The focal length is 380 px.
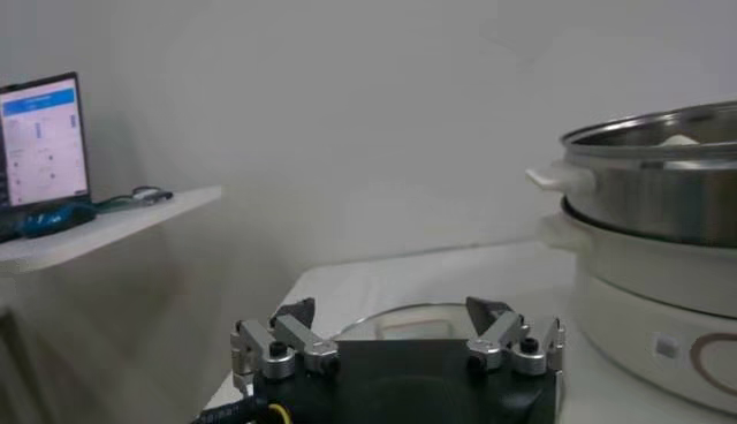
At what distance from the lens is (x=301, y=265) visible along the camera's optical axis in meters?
0.80

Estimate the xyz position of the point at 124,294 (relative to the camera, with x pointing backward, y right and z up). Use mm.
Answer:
(-878, -579, -184)

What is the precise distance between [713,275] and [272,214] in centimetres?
68.4

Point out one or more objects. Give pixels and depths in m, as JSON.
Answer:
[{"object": "lit screen", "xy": [45, 141], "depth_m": 0.696}]

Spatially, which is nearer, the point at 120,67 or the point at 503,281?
the point at 503,281

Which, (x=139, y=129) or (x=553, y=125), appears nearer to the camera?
(x=553, y=125)

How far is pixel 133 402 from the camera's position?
959 millimetres

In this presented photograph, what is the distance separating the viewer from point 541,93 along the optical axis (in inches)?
25.94

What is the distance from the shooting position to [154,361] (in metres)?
0.92

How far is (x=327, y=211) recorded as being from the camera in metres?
0.77

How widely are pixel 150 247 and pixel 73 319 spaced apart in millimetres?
309

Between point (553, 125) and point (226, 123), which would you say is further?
point (226, 123)

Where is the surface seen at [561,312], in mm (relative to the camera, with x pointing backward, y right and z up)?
(-479, 241, -123)

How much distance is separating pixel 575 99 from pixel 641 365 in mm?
477

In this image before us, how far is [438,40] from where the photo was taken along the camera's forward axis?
2.155 ft

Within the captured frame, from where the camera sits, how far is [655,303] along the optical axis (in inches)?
12.31

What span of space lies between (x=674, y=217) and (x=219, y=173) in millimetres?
735

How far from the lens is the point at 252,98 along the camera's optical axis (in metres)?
0.72
